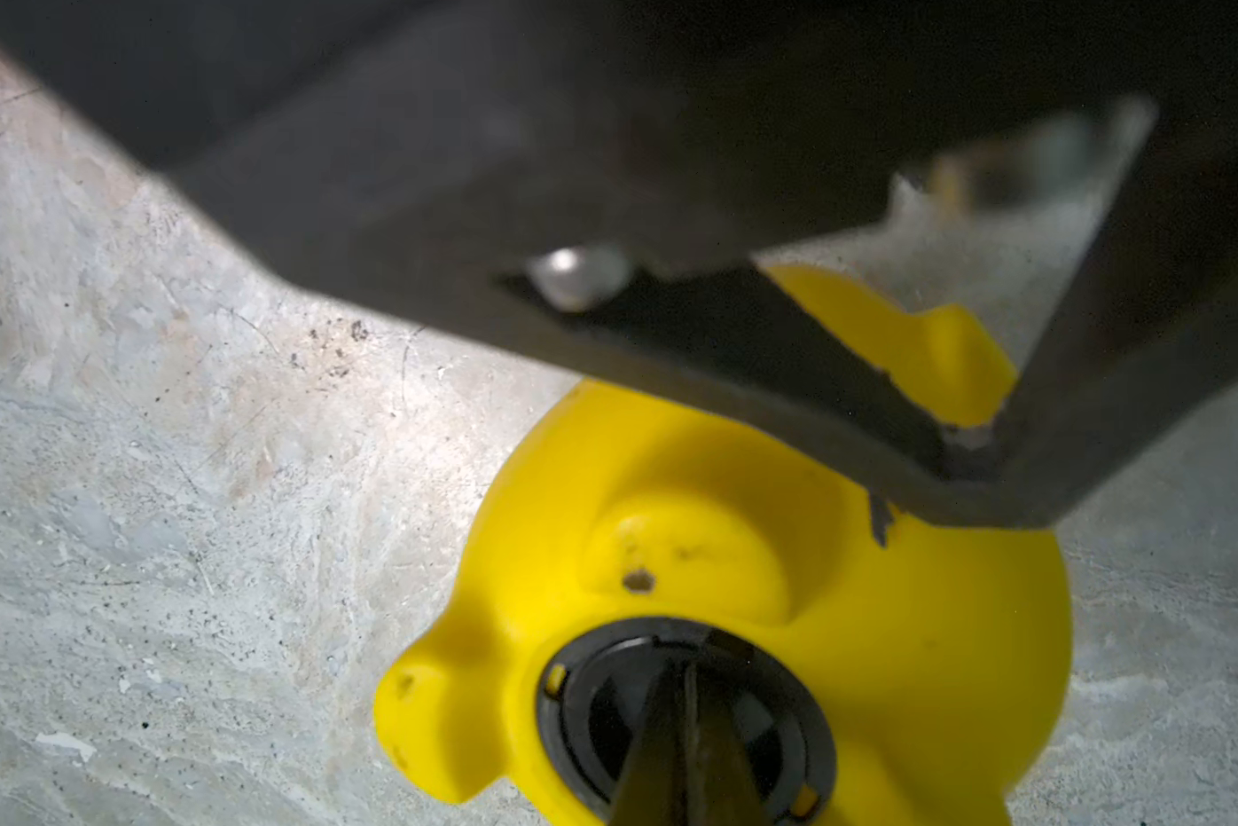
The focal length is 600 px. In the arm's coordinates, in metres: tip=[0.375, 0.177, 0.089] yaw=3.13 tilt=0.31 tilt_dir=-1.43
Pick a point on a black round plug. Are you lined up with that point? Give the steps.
Black round plug: pixel (776, 719)
Where the gripper would land: (692, 486)
Offset right in the picture ≈ 0.014 m
Offset up in the picture ≈ 0.004 m
Picture right, in the arm's axes = (cos(yaw), sin(yaw)) = (cos(3.13), sin(3.13)) = (-1.000, 0.012)
Picture up, in the arm's axes = (-sin(yaw), cos(yaw)) = (-0.012, -1.000)
Move = offset right × picture right + offset up × picture up = 0.014 × (-1.000, 0.012) + 0.004 × (-0.012, -1.000) = (-0.014, -0.004) m
Goal = tip + move = (0.375, 0.177) + (-0.014, -0.004) = (0.361, 0.173) m
Distance to move = √((-0.014)² + (-0.004)²) = 0.015 m
Lined up (within 0.02 m)? 0.015 < 0.02, so yes
